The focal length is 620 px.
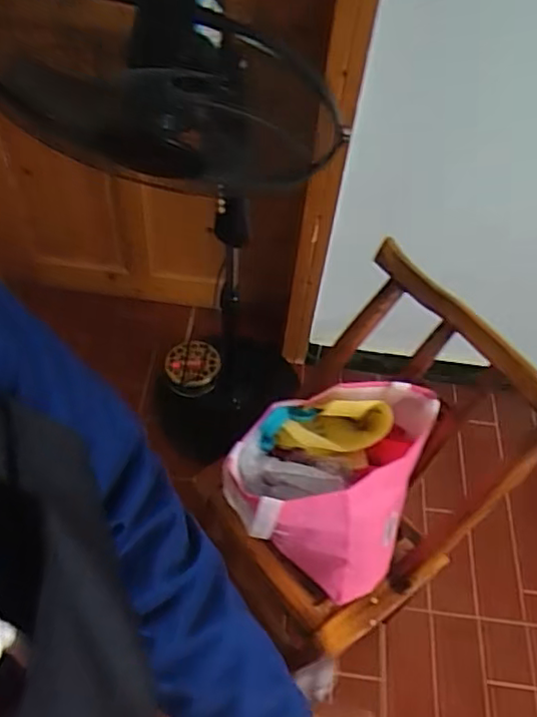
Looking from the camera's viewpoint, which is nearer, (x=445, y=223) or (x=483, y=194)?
(x=483, y=194)

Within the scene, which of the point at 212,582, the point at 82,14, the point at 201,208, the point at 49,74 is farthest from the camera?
the point at 201,208

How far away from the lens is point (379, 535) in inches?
35.17

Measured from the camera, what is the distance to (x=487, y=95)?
33.06 inches

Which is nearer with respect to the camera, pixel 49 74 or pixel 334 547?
pixel 49 74

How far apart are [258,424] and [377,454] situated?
0.18 meters

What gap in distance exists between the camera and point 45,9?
82.9 centimetres

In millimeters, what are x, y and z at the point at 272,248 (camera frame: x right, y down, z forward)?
(7, -236, 1330)

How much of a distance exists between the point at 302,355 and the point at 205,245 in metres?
0.38

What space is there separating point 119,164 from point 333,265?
28.64 inches

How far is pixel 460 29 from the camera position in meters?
0.75

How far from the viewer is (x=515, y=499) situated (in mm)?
1425

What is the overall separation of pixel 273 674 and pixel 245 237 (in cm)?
78.9

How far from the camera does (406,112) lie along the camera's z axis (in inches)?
40.00

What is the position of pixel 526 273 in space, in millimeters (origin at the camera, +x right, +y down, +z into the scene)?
(520, -172, 1263)

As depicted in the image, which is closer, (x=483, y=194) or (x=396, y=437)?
(x=396, y=437)

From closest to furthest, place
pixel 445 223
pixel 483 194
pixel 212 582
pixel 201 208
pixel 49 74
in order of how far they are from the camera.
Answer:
1. pixel 212 582
2. pixel 49 74
3. pixel 483 194
4. pixel 445 223
5. pixel 201 208

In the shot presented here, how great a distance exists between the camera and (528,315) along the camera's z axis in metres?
1.37

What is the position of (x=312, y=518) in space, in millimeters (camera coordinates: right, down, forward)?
(58, 214, 832)

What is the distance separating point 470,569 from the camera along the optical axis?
132.3 cm

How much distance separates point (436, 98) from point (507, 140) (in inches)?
4.84

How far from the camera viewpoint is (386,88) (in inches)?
39.62

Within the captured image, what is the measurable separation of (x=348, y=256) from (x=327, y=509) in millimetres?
753
